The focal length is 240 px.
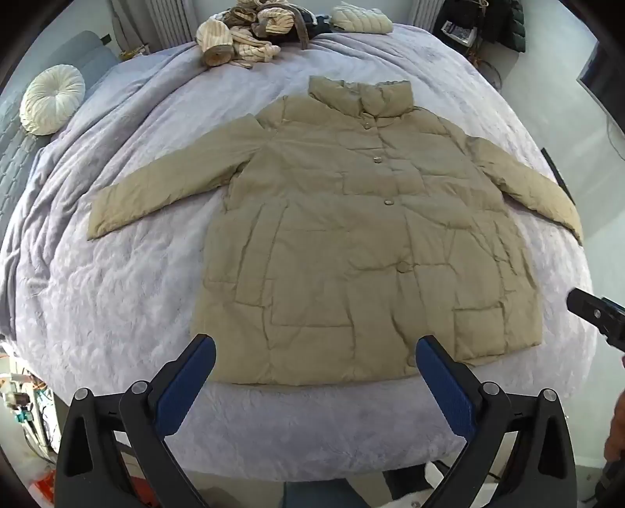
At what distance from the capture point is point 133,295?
0.324 metres

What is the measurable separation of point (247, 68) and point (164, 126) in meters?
0.324

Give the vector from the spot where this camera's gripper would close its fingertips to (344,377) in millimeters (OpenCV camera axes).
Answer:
(35, 92, 126)

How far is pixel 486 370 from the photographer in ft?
0.893

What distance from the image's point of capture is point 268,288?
0.952 ft

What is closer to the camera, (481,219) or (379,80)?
(481,219)

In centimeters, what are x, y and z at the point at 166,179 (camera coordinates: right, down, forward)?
(-28.7, -16.9, 37.9)

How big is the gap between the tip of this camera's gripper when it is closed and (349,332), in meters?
0.151

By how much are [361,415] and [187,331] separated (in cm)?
26.2

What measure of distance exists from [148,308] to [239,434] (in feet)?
0.778

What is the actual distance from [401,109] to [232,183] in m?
0.382

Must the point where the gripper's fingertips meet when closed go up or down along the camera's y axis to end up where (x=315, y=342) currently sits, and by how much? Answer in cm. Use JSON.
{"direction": "down", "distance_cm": 5.1}

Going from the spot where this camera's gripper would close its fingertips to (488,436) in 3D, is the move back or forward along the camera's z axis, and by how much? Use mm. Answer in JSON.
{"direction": "back", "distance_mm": 88}

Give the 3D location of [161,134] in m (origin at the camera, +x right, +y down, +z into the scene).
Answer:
(-0.397, -0.342, 0.461)

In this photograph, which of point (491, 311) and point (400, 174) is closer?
point (491, 311)

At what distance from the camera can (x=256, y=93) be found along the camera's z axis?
488 mm

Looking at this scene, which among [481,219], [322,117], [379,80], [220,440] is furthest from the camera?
[379,80]

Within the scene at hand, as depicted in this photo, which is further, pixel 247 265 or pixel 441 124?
pixel 441 124

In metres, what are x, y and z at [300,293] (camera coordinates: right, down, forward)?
(-0.017, 0.032, 0.287)

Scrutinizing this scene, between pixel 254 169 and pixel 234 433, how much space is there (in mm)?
392

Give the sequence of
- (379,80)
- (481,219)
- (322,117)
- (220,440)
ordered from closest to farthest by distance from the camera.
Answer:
1. (220,440)
2. (481,219)
3. (322,117)
4. (379,80)

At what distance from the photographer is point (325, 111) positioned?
1.331ft

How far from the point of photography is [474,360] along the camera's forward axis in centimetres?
26.3

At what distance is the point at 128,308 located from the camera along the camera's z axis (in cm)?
31.5

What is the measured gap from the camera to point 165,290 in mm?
326

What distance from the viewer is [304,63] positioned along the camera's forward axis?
549 mm

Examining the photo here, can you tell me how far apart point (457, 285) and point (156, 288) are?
452mm
